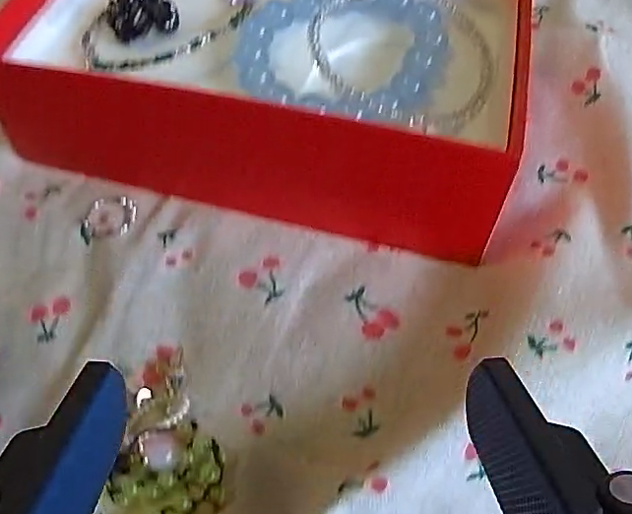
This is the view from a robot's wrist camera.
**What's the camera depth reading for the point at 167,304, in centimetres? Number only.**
18.8

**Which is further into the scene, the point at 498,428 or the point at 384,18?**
point at 384,18

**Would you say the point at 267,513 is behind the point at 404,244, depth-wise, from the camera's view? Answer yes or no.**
no

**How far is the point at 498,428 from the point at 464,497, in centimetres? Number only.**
6.3

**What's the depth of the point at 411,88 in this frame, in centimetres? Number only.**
17.8

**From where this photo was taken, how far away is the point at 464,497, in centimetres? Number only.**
15.0

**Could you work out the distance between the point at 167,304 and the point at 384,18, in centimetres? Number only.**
11.8

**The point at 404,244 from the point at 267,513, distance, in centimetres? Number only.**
9.1

